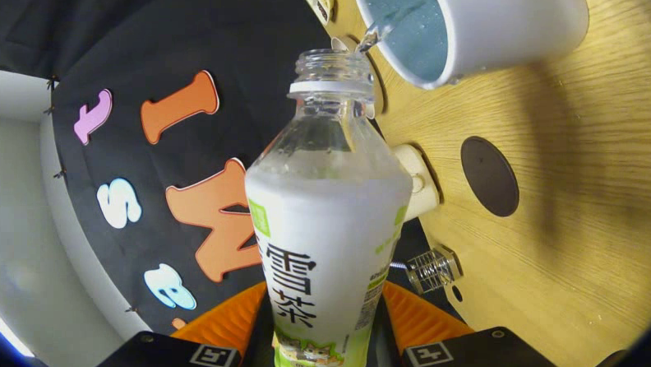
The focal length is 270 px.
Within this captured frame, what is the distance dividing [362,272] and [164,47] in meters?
0.99

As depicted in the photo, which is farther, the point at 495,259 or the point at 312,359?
the point at 495,259

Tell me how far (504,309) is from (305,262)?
1.533ft

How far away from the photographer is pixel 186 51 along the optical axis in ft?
2.24

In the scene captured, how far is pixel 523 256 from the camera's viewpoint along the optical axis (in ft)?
0.80

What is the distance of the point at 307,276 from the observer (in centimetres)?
8.7

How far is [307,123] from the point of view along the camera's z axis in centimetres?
8.8

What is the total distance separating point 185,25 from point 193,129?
444mm

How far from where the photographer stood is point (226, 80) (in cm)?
68.5

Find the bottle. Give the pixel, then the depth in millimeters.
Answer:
(325,225), 78 millimeters

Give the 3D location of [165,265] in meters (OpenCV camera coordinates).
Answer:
(-0.562, 0.340, 0.793)

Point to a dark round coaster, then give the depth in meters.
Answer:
[490, 176], 0.255 meters

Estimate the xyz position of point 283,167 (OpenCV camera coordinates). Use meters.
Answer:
(-0.013, -0.006, 0.081)

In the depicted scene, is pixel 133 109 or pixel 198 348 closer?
pixel 198 348

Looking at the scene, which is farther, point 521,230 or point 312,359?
point 521,230

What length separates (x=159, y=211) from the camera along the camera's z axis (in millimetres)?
758

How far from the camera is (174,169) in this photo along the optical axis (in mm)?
730

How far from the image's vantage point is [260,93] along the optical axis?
682 millimetres

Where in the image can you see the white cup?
(489, 3)

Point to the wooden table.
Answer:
(612, 192)

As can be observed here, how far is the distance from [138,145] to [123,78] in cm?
32.1
